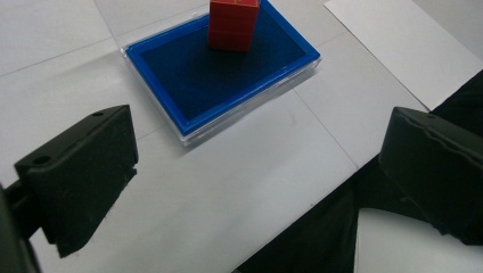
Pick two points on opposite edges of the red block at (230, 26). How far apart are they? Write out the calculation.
True size ~ 3.2 cm
Endpoints: (209, 26), (254, 26)
Apparent size = 254 - 209 = 45 px
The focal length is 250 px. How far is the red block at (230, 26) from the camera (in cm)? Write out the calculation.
Depth = focal length * true size / apparent size = 250 * 3.2 / 45 = 17.8 cm
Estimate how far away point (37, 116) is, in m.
0.167
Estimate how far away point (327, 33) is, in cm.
24.1
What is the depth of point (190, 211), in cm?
15.9
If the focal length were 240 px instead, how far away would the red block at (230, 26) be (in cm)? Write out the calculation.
Depth = focal length * true size / apparent size = 240 * 3.2 / 45 = 17.1 cm
